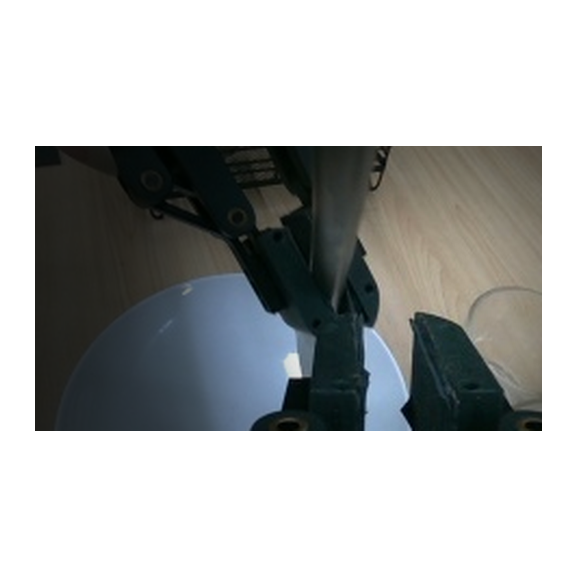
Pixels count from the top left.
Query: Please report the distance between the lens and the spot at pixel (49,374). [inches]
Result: approximately 12.3 in
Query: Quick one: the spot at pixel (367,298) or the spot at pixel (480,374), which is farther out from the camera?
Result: the spot at pixel (367,298)
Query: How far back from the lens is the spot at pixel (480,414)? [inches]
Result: approximately 2.8 in
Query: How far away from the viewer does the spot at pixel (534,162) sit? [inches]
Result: approximately 19.5 in
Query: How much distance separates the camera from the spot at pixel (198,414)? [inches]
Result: approximately 11.5 in
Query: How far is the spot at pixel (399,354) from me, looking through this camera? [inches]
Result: approximately 13.1 in
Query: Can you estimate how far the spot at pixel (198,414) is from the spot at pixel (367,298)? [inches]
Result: approximately 7.1 in
